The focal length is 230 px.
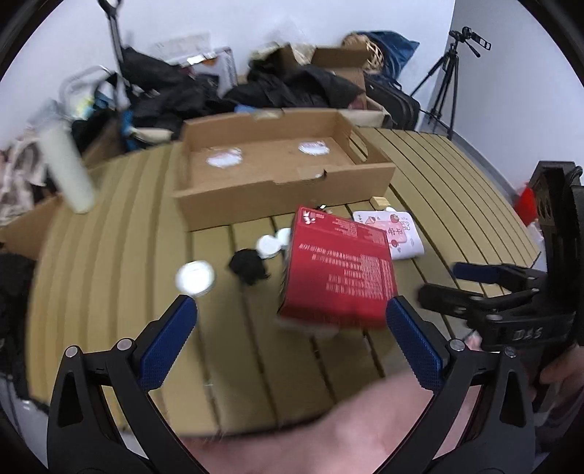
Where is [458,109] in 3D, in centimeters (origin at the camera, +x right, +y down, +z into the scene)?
(178.2, -130.2, 159.2)

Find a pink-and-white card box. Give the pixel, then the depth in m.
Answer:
(394, 233), 0.283 m

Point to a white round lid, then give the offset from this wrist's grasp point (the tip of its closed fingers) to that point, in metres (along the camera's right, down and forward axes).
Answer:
[195,279], offset (-0.102, 0.016, 0.096)

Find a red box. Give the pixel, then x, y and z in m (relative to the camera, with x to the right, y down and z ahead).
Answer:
[339,270], at (0.041, 0.031, 0.180)

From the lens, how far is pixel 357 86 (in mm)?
455

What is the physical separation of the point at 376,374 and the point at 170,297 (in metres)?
0.243

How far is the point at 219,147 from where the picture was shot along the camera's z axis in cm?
39.8

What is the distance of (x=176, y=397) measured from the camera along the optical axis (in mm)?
158

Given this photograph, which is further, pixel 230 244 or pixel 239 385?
pixel 230 244

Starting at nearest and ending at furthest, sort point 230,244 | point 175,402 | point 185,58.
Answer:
point 175,402 → point 230,244 → point 185,58

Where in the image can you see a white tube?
(69, 171)

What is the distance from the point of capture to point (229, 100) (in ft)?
1.656

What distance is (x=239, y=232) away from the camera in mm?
288

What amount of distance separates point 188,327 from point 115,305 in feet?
0.680

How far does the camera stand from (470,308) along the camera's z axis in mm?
97

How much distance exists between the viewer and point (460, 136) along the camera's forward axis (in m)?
1.716

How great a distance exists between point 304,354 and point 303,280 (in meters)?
0.093

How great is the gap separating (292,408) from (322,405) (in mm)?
29

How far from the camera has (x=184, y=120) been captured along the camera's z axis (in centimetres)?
48.1

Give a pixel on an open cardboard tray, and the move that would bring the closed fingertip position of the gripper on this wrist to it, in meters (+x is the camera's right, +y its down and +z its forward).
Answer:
[285,193], offset (-0.006, -0.083, 0.147)

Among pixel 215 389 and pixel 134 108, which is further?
pixel 134 108

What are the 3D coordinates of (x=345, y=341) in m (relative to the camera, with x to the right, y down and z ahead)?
(0.058, 0.115, 0.211)

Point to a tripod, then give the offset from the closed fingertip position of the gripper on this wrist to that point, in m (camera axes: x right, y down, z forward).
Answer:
(449, 73), offset (0.792, -0.825, 0.552)
